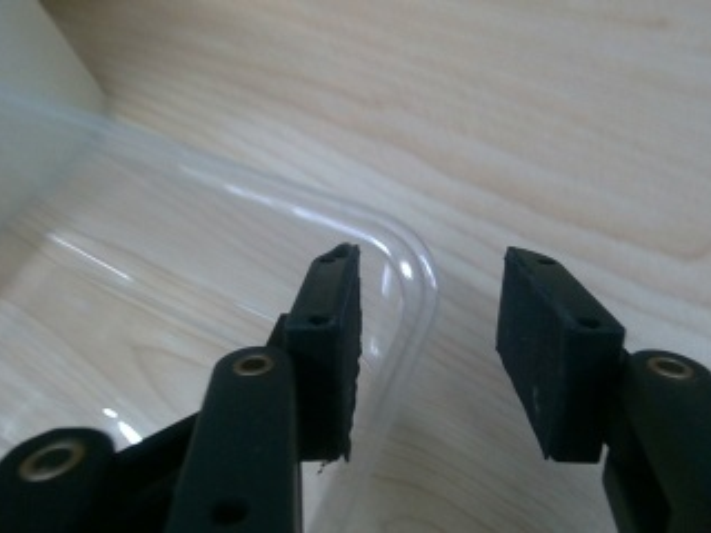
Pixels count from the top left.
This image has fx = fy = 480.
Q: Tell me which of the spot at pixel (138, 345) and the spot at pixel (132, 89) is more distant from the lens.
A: the spot at pixel (132, 89)
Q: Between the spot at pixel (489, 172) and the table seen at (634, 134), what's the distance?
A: roughly 57 millimetres
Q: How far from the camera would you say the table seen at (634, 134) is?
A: roughly 176 millimetres
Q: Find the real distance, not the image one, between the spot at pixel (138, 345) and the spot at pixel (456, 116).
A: roughly 145 millimetres
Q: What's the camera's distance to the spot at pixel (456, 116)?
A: roughly 191 millimetres
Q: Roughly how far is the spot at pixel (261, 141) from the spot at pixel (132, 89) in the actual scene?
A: roughly 72 millimetres
